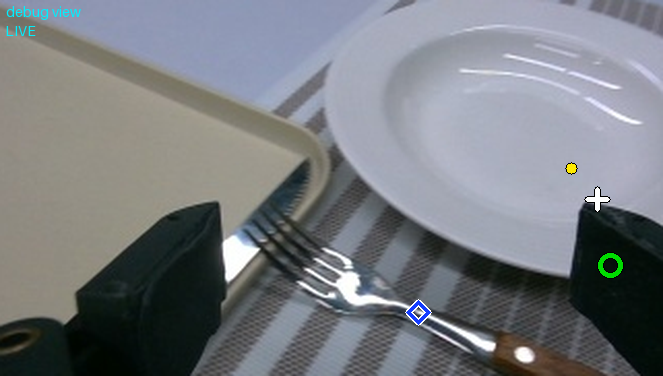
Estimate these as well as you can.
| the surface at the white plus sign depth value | 20.2 cm |
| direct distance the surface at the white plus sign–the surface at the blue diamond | 10.5 cm |
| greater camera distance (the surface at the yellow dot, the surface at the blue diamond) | the surface at the yellow dot |
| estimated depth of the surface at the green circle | 8.1 cm |
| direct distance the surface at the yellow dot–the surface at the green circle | 15.6 cm |
